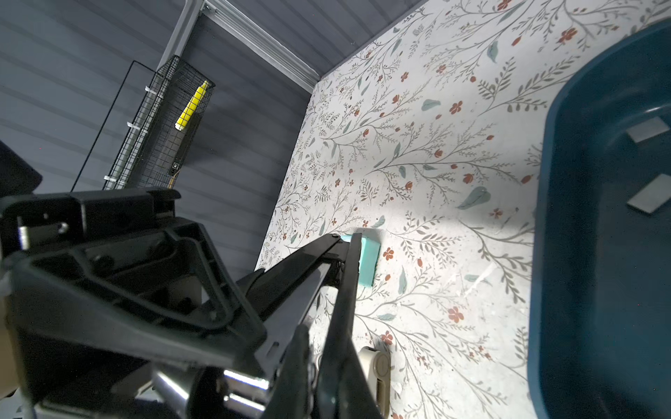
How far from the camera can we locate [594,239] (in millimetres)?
169

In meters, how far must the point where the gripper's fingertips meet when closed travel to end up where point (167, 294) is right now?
0.075

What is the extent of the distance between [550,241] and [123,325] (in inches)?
8.65

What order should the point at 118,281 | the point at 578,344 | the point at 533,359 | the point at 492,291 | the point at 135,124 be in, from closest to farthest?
the point at 118,281 → the point at 533,359 → the point at 578,344 → the point at 492,291 → the point at 135,124

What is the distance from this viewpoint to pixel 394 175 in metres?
0.360

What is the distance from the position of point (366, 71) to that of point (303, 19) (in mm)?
240

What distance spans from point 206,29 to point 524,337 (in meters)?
0.866

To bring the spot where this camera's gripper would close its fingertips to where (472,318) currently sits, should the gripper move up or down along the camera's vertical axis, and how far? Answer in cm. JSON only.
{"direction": "down", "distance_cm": 5.0}

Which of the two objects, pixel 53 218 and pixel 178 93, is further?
pixel 178 93

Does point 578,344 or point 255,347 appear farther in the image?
point 578,344

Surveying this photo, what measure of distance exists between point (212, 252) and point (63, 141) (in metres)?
0.648

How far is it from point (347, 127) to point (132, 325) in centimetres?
49.7

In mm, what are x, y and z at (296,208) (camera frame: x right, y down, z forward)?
(-67, 11, 592)

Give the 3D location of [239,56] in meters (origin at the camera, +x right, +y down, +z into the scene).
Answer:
(-0.247, -0.409, 0.695)

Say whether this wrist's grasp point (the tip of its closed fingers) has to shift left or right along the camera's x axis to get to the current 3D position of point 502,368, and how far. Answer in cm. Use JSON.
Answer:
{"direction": "right", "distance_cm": 14.8}

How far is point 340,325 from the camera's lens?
0.275 feet

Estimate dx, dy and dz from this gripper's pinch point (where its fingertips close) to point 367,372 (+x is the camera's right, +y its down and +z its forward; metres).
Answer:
(0.048, 0.119, 0.157)

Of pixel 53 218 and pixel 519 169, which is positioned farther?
pixel 519 169

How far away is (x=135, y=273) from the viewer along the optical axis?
3.95 inches

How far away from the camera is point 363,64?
54.7cm

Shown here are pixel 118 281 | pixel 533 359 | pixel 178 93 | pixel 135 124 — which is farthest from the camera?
pixel 178 93

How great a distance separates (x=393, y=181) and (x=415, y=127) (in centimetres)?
8.3

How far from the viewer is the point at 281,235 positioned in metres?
0.614

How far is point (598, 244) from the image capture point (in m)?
0.168

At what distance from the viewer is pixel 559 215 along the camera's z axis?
6.16 inches

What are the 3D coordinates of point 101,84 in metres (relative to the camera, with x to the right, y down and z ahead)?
(-0.501, -0.253, 0.530)

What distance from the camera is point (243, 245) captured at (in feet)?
2.331
